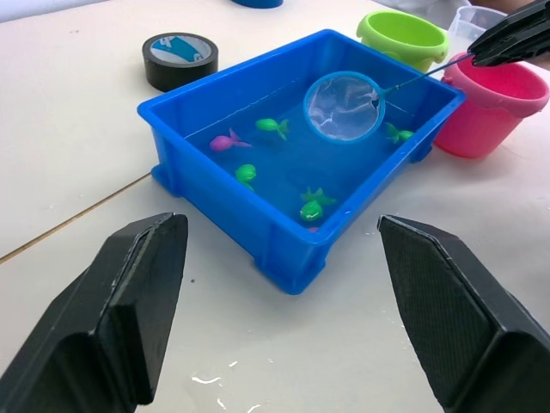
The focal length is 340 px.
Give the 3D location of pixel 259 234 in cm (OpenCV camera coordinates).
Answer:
(-1.1, 1.9, 25.0)

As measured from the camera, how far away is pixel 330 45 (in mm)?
436

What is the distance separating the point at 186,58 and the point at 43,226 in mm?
300

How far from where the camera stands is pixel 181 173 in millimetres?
283

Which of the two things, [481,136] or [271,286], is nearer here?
[271,286]

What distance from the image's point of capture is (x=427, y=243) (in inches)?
2.88

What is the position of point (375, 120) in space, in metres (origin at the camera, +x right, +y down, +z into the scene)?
(0.094, -0.082, 0.312)

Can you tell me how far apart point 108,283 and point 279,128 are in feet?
1.112

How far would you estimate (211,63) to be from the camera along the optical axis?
16.44 inches

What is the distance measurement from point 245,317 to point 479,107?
0.341 metres

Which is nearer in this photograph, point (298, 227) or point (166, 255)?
point (166, 255)

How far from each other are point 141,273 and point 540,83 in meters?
0.513

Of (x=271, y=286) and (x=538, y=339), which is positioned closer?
(x=538, y=339)

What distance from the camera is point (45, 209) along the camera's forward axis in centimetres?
29.0

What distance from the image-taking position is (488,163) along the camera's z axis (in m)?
0.432

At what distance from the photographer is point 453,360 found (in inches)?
2.51

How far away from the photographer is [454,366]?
0.064m
